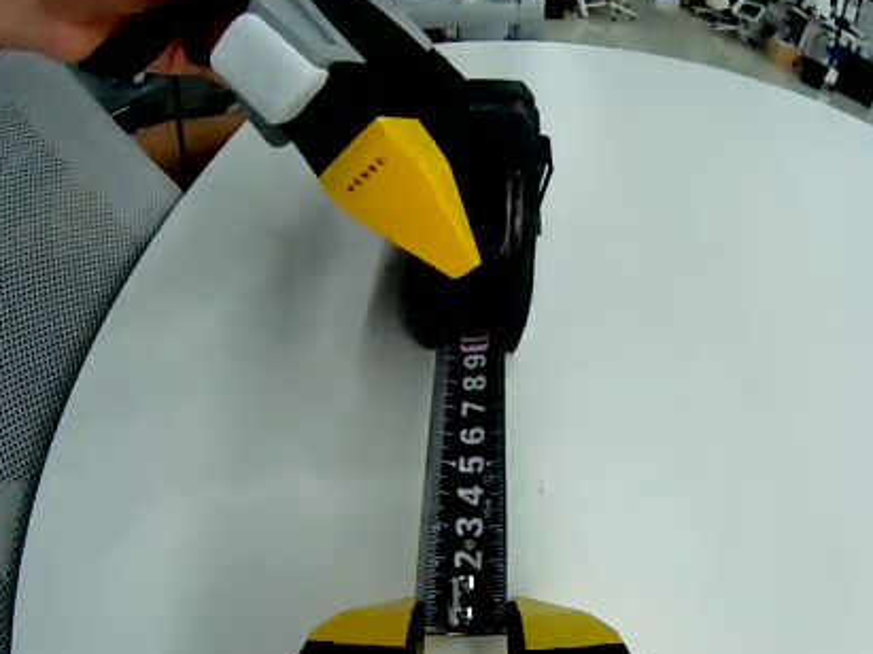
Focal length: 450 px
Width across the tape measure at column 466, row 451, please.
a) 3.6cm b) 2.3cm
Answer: b
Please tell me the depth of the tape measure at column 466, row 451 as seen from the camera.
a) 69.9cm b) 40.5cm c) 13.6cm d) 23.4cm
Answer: c
